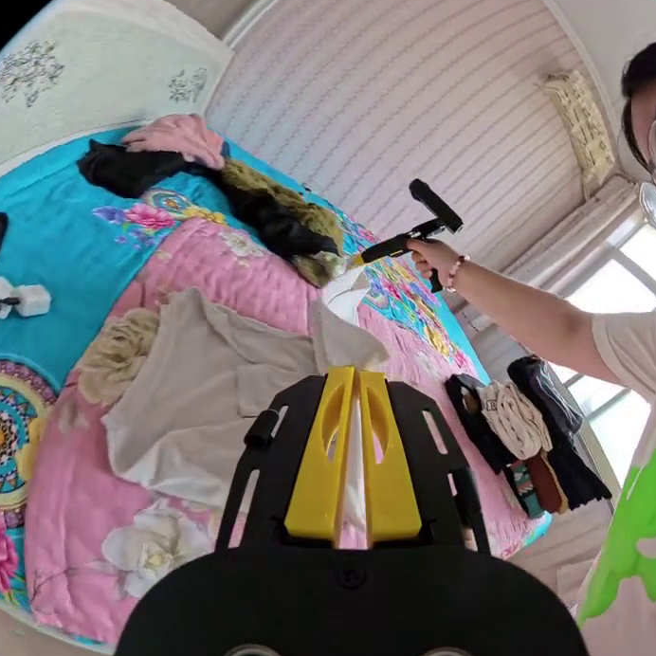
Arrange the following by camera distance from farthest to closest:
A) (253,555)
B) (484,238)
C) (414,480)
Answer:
(484,238) → (414,480) → (253,555)

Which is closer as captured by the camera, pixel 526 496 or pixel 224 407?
pixel 224 407

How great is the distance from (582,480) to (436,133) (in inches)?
96.60

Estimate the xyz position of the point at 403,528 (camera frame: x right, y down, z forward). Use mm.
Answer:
(18, 50, 52)

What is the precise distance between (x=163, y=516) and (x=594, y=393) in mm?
2988

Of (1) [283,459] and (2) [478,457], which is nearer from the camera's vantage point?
(1) [283,459]

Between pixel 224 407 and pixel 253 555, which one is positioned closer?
pixel 253 555

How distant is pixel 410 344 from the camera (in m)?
1.139

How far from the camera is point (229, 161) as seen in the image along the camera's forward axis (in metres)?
1.003

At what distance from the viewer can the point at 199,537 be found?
25.0 centimetres

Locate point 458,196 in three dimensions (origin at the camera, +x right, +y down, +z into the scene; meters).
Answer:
(1.112, -1.211, 2.071)

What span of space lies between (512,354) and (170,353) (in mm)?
2697

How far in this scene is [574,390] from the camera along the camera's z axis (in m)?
1.769

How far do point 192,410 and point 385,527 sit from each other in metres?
0.409

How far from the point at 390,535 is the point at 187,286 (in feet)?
2.021

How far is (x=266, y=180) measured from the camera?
3.512ft

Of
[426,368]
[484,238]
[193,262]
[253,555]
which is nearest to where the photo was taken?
[253,555]

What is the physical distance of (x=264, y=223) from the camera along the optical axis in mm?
926

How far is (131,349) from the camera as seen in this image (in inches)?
15.21

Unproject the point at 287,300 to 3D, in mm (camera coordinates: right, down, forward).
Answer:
(-115, -80, 763)

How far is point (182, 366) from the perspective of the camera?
1.406 feet

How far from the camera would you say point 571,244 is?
190.7 cm

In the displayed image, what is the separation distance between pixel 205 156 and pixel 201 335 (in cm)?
83.1
